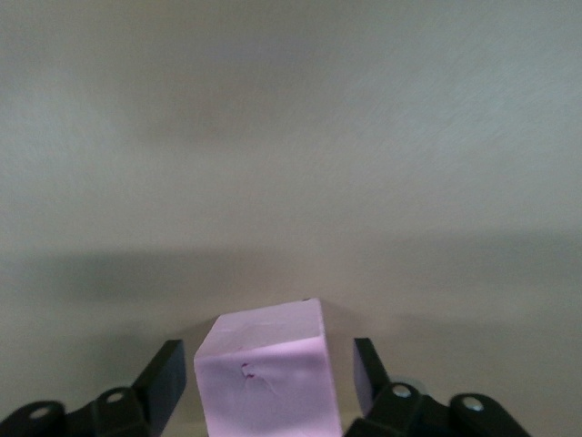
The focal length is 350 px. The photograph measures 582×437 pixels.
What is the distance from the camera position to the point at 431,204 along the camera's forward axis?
21.2 centimetres

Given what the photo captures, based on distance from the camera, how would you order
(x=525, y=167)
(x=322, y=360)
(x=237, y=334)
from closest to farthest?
(x=322, y=360)
(x=237, y=334)
(x=525, y=167)

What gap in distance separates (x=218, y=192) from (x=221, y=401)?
0.12 m

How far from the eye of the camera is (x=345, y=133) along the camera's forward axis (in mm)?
210

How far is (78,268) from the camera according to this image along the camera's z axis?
225 mm

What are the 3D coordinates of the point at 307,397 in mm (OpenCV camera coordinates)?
(7, 83, 164)

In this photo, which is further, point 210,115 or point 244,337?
point 210,115

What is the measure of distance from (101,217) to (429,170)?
0.673 feet

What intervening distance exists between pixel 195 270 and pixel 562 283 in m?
0.23

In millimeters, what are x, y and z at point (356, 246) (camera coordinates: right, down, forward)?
(39, 16, 216)

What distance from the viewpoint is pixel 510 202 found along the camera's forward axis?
0.689ft

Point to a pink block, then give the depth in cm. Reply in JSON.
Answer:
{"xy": [268, 374], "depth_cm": 16.3}

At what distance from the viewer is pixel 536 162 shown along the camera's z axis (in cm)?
20.7

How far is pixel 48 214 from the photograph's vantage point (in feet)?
0.73

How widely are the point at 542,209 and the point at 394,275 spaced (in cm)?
9.7

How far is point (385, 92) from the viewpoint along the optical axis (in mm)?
207

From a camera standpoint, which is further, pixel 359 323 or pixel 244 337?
pixel 359 323

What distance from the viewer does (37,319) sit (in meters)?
0.23
